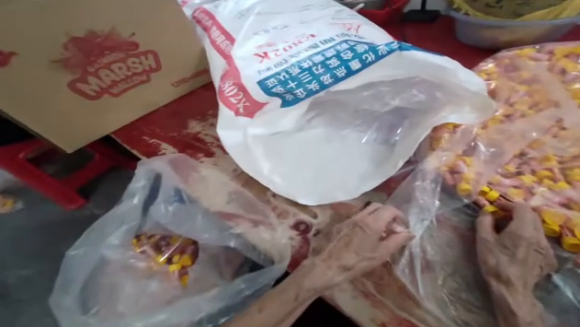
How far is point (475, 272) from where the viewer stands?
41.4cm

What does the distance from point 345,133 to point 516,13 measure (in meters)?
0.673

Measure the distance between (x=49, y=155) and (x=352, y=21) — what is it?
158.4cm

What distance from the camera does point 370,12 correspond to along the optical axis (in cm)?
93.2

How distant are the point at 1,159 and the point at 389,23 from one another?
1642 millimetres

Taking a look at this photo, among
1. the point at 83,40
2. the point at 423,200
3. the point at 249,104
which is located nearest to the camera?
the point at 423,200

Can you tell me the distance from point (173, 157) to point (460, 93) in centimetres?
57.6

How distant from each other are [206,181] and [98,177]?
1.126 meters

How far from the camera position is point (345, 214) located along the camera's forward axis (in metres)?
0.480

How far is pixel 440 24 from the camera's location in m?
0.958

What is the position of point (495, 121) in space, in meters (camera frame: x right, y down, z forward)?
(0.398, -0.108, 0.527)

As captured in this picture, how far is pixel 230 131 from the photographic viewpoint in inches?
22.48

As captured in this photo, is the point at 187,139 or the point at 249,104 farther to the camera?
the point at 187,139

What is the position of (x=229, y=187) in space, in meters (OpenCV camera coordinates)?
(-0.113, 0.055, 0.563)

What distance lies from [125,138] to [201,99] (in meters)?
0.237

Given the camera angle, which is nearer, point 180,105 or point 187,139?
point 187,139

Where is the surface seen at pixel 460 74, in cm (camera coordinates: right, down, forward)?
(30.5, -20.7, 46.6)

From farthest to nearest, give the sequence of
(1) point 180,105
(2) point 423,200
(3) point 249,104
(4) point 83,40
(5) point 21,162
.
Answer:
1. (5) point 21,162
2. (1) point 180,105
3. (4) point 83,40
4. (3) point 249,104
5. (2) point 423,200

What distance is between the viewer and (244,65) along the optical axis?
558mm

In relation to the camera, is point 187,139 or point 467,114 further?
point 187,139

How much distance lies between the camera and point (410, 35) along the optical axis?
3.497 feet

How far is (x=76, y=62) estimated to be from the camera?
1.977 ft

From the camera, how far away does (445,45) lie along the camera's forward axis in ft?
3.304
